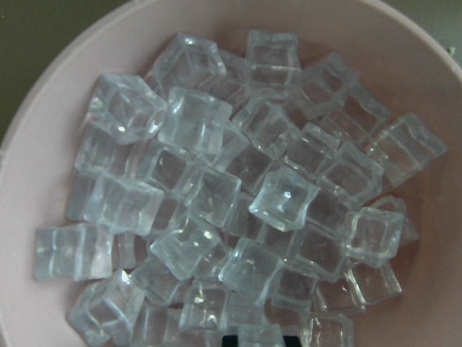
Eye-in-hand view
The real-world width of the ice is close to 26 mm.
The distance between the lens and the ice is 146 mm.
